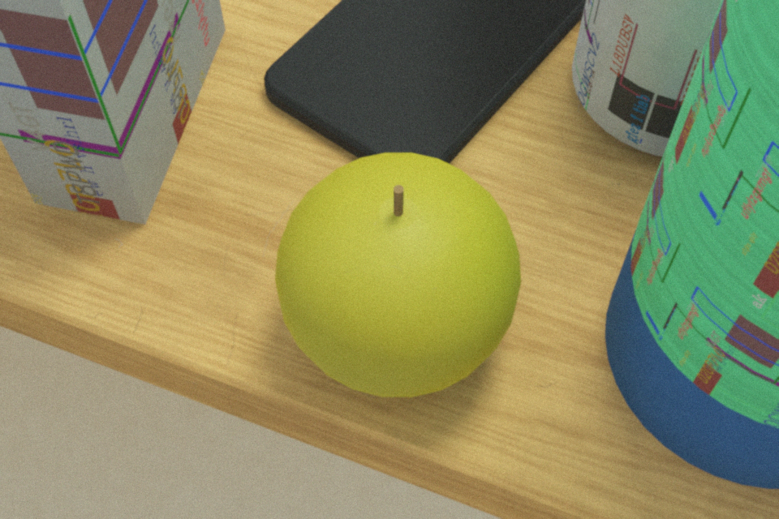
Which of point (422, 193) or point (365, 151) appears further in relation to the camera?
point (365, 151)

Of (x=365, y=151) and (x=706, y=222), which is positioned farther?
(x=365, y=151)

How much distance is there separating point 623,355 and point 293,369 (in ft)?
0.313

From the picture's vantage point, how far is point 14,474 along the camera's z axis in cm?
106.3

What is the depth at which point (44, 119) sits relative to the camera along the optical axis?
288mm

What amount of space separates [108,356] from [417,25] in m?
0.155

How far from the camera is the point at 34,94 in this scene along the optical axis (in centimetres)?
27.9

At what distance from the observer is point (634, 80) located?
313 mm

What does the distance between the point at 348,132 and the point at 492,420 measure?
4.21 inches

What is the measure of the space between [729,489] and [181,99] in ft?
0.682

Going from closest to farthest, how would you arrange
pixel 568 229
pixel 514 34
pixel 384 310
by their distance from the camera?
pixel 384 310
pixel 568 229
pixel 514 34

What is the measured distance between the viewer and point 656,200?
0.807 feet

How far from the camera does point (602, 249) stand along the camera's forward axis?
323mm

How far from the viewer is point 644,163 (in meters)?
0.340

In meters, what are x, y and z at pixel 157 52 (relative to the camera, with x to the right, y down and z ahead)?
(-0.070, -0.063, 0.310)

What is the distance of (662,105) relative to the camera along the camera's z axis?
314 mm

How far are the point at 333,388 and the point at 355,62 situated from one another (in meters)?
0.119

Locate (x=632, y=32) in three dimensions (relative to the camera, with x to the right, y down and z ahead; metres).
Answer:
(0.071, -0.067, 0.300)

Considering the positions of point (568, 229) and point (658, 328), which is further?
point (568, 229)

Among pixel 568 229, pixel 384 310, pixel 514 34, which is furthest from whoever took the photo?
pixel 514 34

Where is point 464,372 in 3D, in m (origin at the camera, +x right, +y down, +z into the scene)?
(0.020, 0.030, 0.270)

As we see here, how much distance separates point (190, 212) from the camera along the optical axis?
33.1 centimetres

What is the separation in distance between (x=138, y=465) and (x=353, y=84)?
0.811 meters
